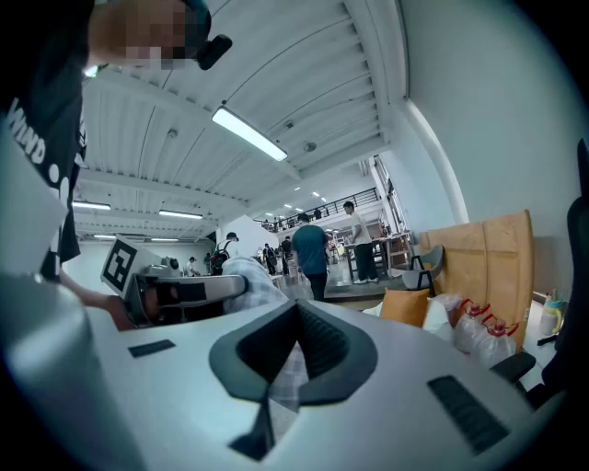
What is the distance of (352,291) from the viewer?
2346 mm

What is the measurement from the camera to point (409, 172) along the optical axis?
1.72m

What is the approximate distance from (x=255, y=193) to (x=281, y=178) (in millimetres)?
927

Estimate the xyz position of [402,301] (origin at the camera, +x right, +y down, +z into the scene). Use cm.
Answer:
(78.3, 50.4, 80.4)

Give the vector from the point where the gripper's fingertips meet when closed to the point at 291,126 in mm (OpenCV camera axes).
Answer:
(-51, -1612, 1652)

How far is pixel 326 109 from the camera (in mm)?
1543

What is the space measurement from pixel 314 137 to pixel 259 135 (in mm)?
1033

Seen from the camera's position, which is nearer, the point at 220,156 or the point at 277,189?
the point at 220,156

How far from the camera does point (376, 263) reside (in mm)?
3168

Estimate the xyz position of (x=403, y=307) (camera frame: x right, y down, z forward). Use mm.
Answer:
(770, 537, 769)

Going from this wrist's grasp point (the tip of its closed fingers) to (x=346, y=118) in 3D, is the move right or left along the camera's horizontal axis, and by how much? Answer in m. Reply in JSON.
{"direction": "right", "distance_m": 0.802}

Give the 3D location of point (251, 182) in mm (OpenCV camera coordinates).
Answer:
(-1030, -1178, 3109)

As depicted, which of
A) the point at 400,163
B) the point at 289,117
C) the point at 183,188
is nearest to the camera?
the point at 289,117

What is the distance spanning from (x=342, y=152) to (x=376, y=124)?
841mm

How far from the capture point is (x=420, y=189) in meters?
1.55

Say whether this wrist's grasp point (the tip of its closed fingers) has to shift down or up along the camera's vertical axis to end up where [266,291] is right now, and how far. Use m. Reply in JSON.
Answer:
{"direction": "down", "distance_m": 0.027}

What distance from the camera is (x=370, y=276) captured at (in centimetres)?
243.0

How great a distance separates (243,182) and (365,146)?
2.74m

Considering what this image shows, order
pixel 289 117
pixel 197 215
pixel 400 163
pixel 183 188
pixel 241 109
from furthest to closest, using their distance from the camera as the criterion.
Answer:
pixel 197 215 → pixel 183 188 → pixel 400 163 → pixel 289 117 → pixel 241 109

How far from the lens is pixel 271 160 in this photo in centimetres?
232.8

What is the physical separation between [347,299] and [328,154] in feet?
9.23

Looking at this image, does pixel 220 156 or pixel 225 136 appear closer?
pixel 225 136

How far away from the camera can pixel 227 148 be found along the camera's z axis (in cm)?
194.4

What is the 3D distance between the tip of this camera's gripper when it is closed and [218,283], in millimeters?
97

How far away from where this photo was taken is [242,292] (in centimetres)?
17.2

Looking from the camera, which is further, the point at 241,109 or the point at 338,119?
the point at 338,119

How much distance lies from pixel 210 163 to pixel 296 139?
1.60 meters
